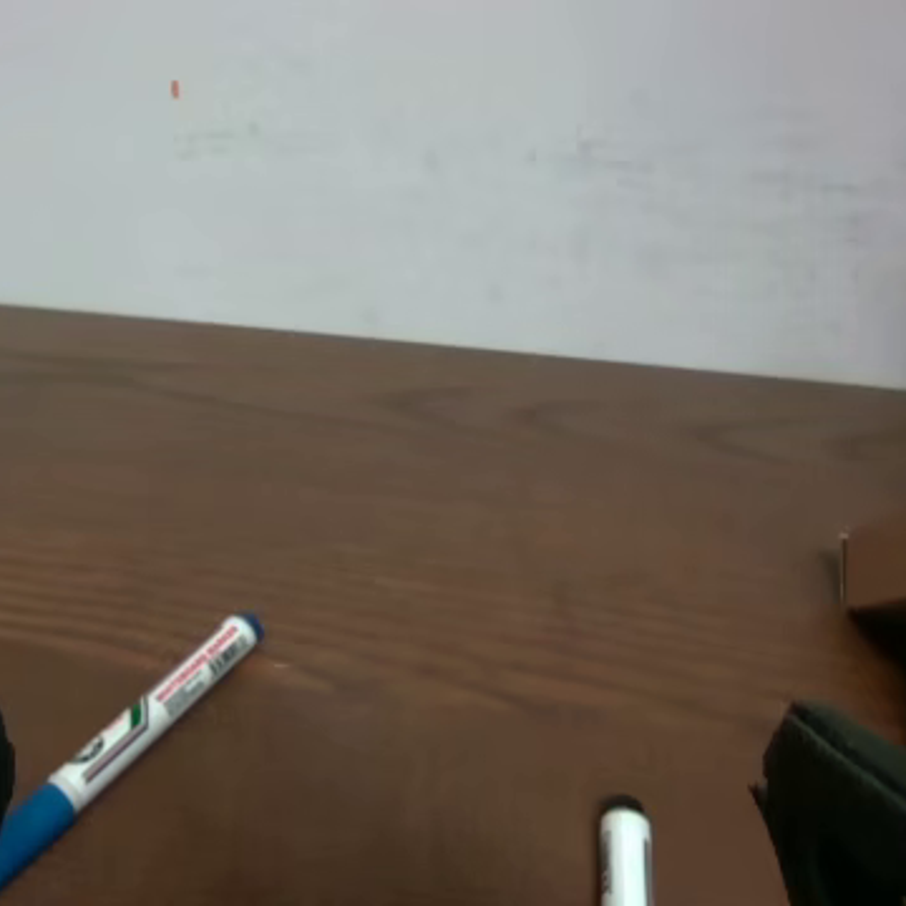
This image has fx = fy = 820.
Q1. If I'm looking into the lens and want the blue marker at (x=36, y=821) moved next to the whiteboard marker at (x=622, y=826), do I move it to my left or right?
A1. left

Q2. Which side of the whiteboard marker at (x=622, y=826), left or right from the camera's view, can a gripper come in from sideways with no risk of bumping the blue marker at (x=36, y=821)?
A2. right

